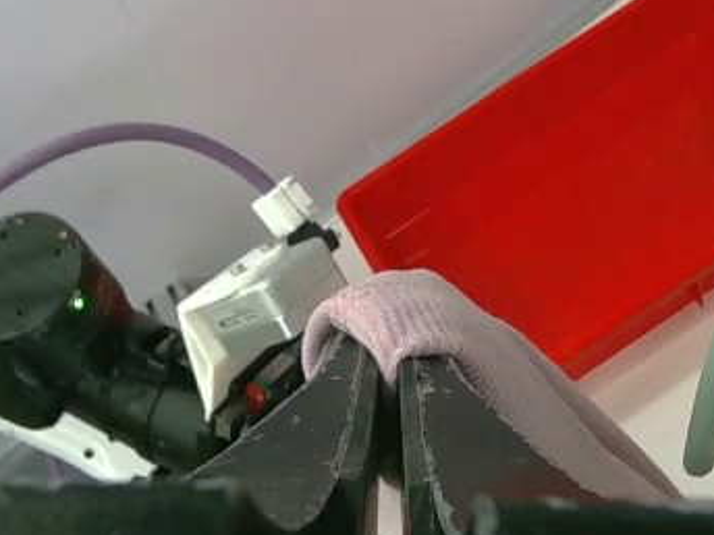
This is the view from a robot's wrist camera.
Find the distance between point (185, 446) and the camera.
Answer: roughly 35cm
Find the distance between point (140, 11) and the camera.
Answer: roughly 75cm
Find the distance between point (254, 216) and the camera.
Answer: roughly 96cm
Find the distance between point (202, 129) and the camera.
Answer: roughly 86cm
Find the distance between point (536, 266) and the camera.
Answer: roughly 77cm
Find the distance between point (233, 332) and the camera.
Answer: roughly 31cm
